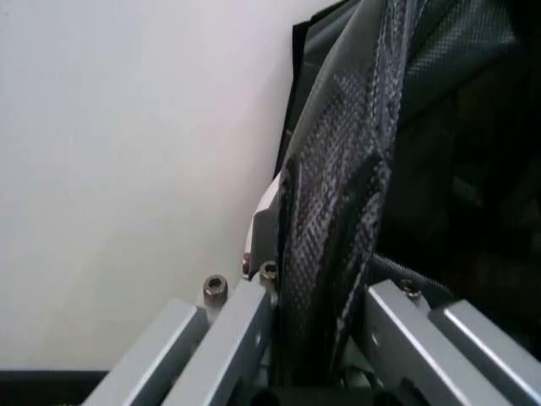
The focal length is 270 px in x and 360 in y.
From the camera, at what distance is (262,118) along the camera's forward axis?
336 mm

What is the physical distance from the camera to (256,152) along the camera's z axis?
0.348 metres

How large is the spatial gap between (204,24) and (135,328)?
0.326m

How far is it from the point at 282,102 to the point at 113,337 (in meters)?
0.346

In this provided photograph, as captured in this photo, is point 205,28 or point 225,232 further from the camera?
point 225,232

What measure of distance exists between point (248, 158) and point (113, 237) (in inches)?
7.38

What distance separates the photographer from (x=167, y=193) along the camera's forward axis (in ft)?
1.123

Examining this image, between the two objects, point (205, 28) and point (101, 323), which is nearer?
point (205, 28)

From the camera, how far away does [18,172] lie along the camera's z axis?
300 mm

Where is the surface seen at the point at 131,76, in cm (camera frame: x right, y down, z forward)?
(-14.8, -10.5, 29.3)

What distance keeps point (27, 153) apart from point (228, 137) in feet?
0.721

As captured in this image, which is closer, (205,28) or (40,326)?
(205,28)

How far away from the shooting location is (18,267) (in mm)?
335

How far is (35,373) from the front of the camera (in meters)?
0.391

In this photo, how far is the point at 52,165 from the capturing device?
305 millimetres

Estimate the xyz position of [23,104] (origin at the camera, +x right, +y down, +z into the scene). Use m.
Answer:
(-0.255, -0.079, 0.281)

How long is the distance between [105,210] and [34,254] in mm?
97

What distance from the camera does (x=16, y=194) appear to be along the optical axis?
12.09 inches

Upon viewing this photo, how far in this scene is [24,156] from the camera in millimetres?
297

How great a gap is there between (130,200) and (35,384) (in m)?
0.267

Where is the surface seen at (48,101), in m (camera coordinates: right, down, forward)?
(-0.231, -0.083, 0.284)
